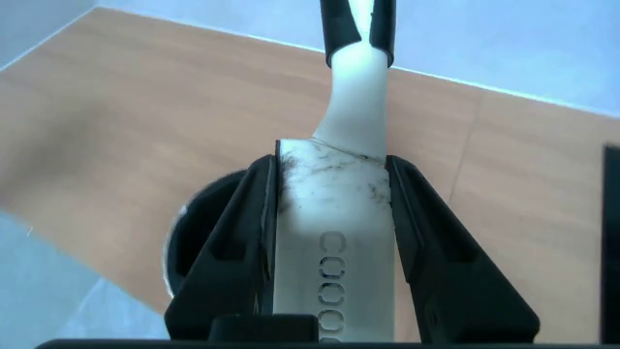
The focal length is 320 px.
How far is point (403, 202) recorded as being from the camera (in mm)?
106

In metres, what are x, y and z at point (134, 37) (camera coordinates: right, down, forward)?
(-0.501, -0.396, 0.906)

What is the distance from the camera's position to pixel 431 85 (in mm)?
638

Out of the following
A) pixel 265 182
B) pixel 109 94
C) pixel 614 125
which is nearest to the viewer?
pixel 265 182

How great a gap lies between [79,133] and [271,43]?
1.592 ft

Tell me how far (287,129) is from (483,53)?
1.262ft

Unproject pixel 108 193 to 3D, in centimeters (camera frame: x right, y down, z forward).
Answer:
(-37.0, 3.6, 58.5)

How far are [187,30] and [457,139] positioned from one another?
2.500ft

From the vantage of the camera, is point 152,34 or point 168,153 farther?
point 152,34

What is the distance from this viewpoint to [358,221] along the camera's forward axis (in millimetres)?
116

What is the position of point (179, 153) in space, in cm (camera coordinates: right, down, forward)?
(-25.2, -4.1, 62.2)

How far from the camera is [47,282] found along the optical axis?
1.10 metres

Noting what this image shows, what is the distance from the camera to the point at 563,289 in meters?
0.41

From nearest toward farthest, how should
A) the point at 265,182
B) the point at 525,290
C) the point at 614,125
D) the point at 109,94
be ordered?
the point at 265,182 < the point at 525,290 < the point at 614,125 < the point at 109,94

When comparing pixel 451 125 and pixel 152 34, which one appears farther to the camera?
pixel 152 34

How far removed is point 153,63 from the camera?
82.2 centimetres

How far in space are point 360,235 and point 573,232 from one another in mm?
498

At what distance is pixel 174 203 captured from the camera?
55.4cm

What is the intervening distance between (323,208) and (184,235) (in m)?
0.20

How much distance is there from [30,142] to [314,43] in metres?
0.68

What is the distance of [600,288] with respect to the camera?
407 millimetres

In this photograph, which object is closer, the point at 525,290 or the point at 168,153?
the point at 525,290

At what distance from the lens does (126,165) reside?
0.62 meters
